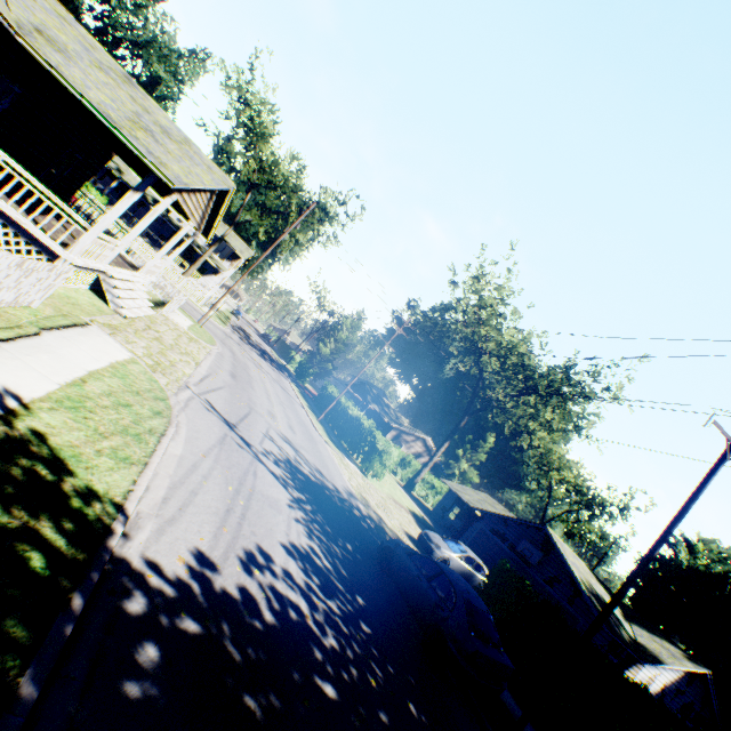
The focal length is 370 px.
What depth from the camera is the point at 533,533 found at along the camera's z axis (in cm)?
2431

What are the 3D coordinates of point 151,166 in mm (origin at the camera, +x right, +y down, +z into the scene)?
(-5772, -5372, 9852)

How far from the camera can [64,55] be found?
9922 mm

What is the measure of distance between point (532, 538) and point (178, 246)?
5364cm

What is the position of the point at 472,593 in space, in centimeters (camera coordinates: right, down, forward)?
(292, 624, 1001)

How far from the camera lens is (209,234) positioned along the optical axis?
19438 mm

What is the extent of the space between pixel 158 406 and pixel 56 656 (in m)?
6.47

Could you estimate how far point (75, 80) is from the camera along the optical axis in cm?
938

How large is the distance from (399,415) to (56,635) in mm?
52353

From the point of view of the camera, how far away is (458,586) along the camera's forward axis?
9.80 metres

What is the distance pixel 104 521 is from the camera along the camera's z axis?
15.4ft

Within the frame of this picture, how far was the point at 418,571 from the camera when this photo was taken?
10.5m

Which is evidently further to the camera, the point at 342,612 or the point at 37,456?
the point at 342,612

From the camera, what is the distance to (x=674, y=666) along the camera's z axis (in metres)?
20.5

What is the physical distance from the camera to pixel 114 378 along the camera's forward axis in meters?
8.37

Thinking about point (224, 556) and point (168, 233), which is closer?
point (224, 556)

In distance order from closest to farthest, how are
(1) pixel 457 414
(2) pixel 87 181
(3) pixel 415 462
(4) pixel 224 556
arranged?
1. (4) pixel 224 556
2. (2) pixel 87 181
3. (3) pixel 415 462
4. (1) pixel 457 414

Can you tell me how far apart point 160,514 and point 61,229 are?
40.1ft

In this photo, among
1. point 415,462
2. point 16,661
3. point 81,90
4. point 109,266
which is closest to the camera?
point 16,661

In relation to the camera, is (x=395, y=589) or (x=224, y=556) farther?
(x=395, y=589)

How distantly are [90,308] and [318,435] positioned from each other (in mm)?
15835

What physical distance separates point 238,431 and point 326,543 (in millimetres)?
4771

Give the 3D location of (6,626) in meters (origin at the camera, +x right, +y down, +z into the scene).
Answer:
(-2.96, 2.15, 3.01)
